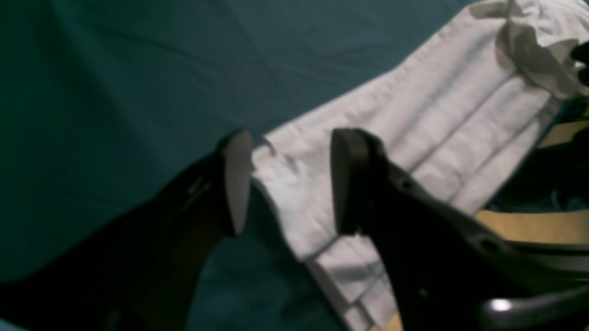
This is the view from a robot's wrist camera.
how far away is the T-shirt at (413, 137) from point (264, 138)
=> roughly 15 centimeters
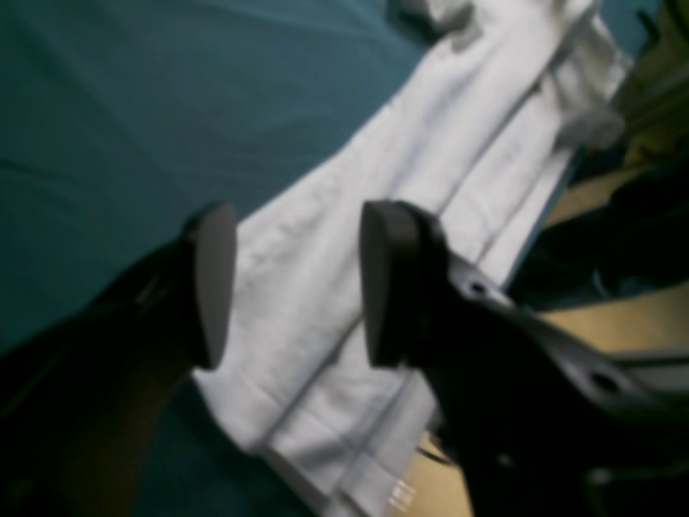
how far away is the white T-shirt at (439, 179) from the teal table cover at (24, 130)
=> roughly 30 centimeters
